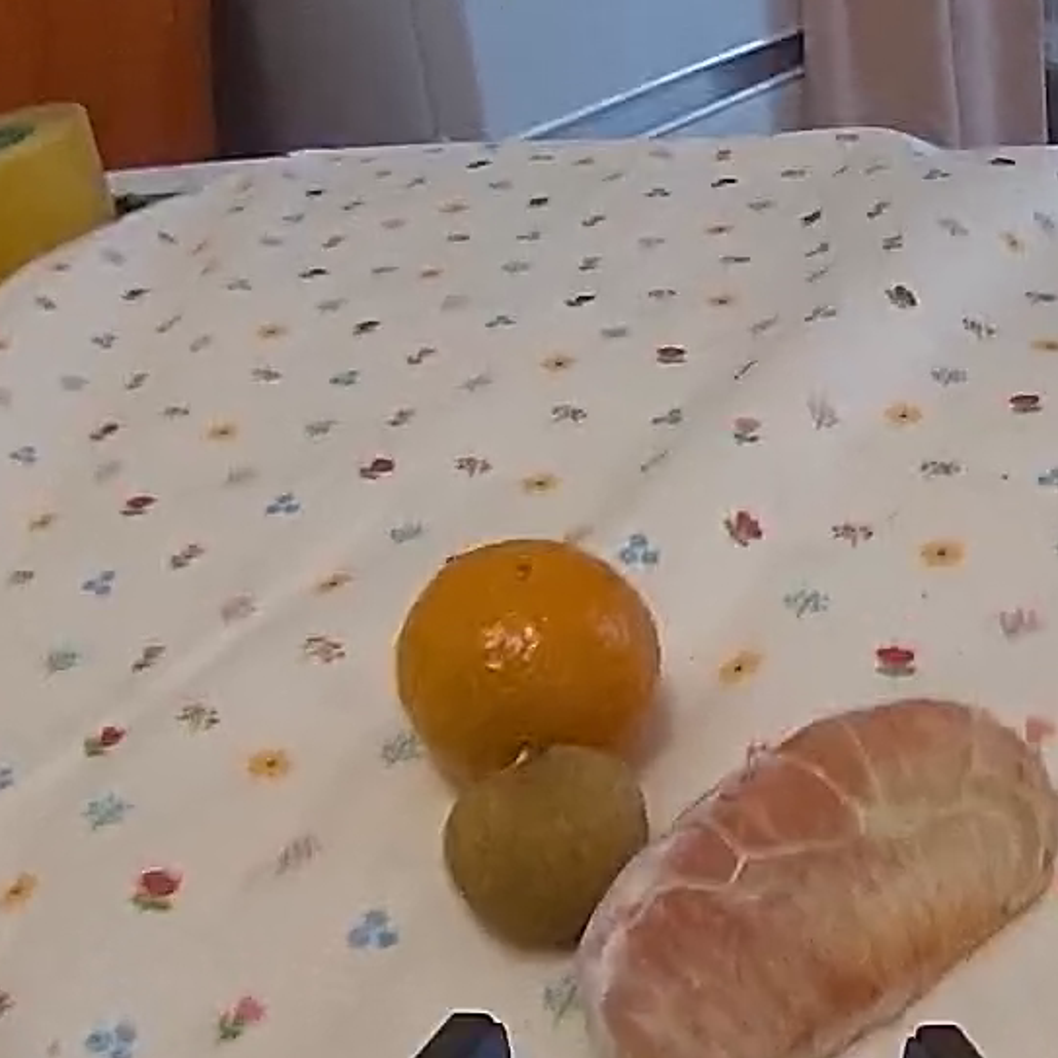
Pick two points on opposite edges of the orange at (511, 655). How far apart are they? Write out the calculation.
Actual span ≈ 3.9 cm
Endpoints: (397, 677), (655, 629)
Span in the image = √((655 - 397)² + (677 - 629)²) = 262 px
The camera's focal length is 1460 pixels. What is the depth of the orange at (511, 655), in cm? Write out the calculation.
Depth = focal length · actual span / span in the image = 1460 · 3.9 / 262 = 21.7 cm
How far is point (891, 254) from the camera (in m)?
0.330
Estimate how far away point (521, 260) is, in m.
0.381
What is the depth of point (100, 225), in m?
0.433
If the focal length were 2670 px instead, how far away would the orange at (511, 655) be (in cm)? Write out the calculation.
Depth = focal length · actual span / span in the image = 2670 · 3.9 / 262 = 39.7 cm
